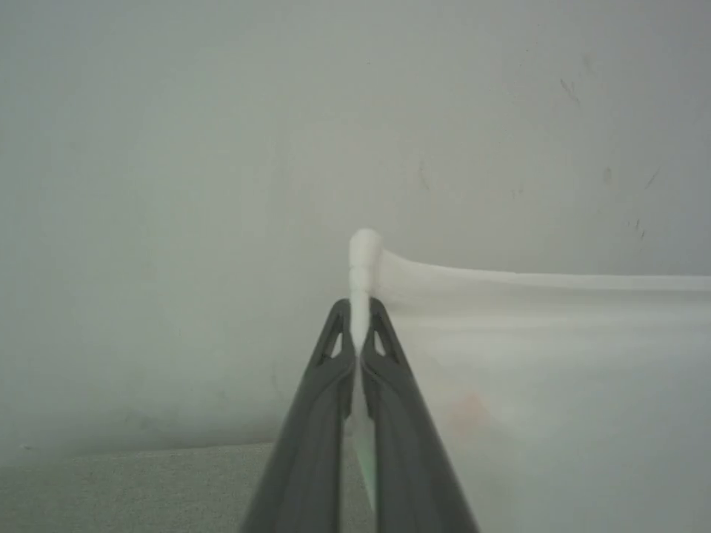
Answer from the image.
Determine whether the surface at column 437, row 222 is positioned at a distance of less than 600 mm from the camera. yep
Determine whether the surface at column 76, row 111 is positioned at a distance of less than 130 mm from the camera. nope
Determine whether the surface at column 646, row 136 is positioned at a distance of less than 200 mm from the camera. nope
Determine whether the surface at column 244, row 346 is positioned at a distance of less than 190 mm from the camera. nope
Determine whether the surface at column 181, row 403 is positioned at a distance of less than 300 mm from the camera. nope
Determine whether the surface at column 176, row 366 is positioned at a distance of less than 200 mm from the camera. nope
